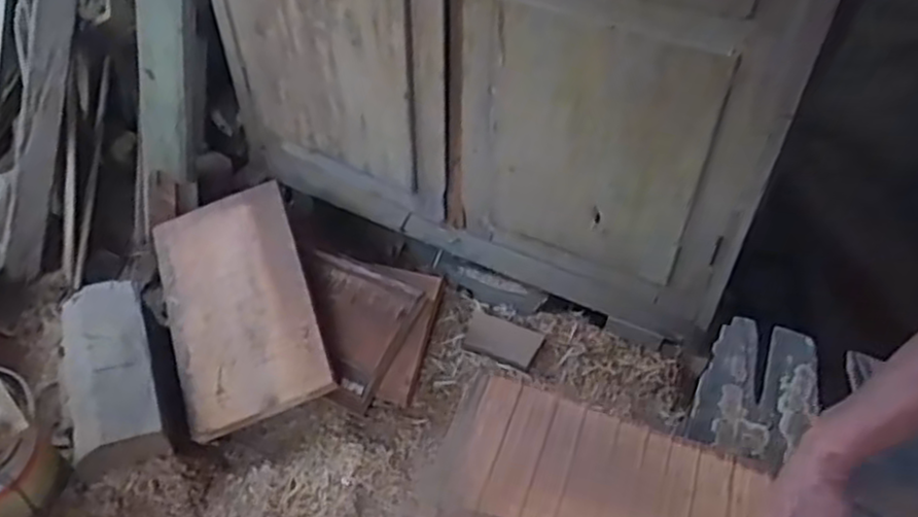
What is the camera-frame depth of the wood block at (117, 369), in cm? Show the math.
Edges: (101, 282), (133, 463)
Real span parallel to the image plane ~ 30.0 cm
Apparent span = sqrt((133 - 101)**2 + (463 - 282)**2) = 184 px
Focal length ~ 760 px
Depth = focal length * real span / apparent span = 760 * 30.0 / 184 = 123.9 cm
